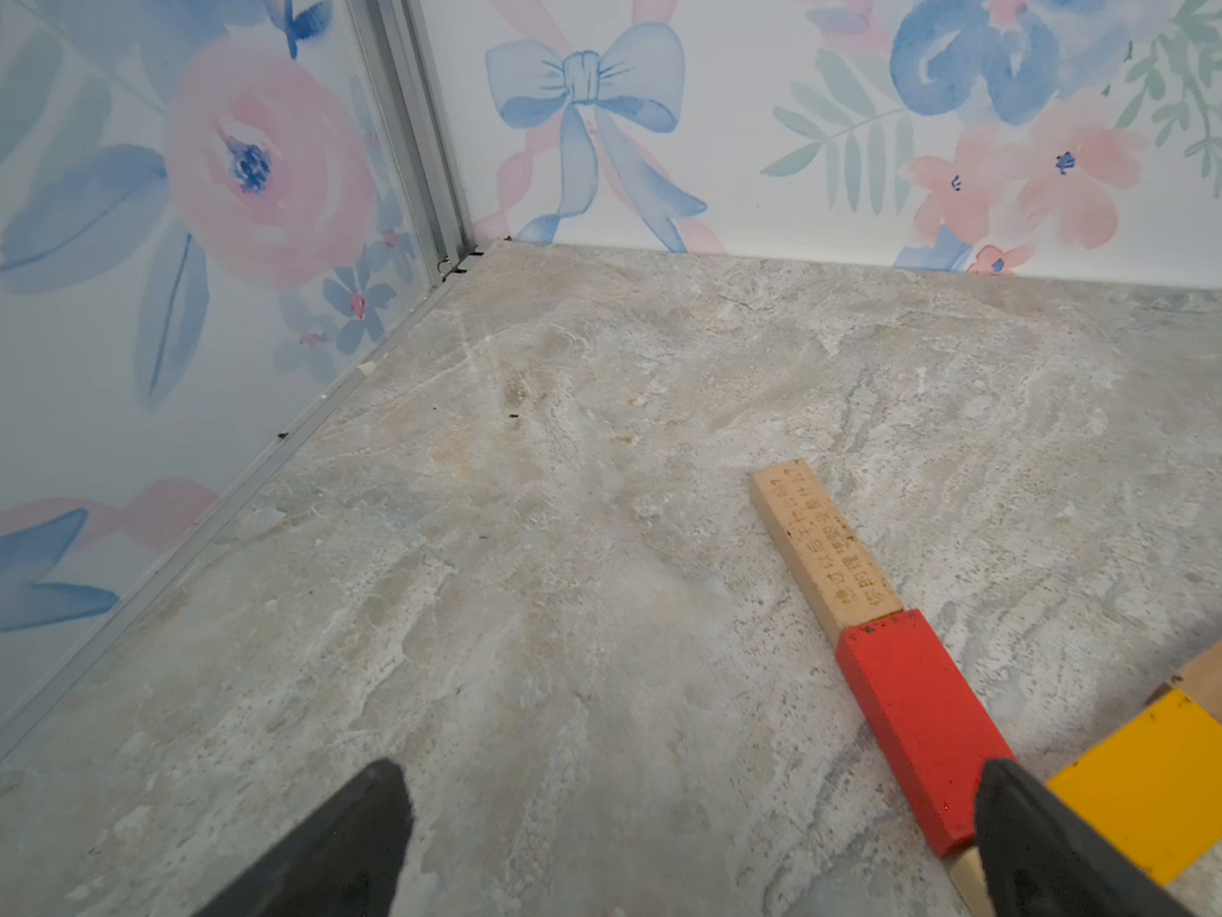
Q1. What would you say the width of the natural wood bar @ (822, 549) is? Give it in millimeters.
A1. 27 millimeters

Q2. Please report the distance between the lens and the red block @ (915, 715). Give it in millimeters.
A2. 173 millimeters

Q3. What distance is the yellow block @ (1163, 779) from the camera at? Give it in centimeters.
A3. 15.9 centimeters

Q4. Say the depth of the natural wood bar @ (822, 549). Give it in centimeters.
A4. 21.7 centimeters

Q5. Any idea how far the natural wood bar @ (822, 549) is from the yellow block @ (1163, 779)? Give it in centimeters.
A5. 11.0 centimeters

